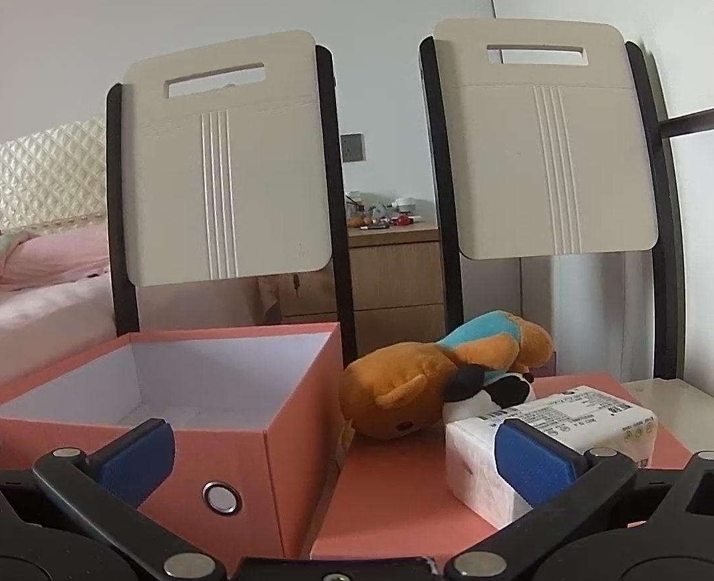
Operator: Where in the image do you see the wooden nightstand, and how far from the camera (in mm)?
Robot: (393, 274), 1082 mm
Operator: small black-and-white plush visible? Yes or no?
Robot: yes
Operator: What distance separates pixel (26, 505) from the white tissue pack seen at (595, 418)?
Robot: 327 mm
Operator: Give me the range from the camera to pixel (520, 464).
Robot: 113 mm
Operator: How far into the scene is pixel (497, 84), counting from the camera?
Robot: 595 mm
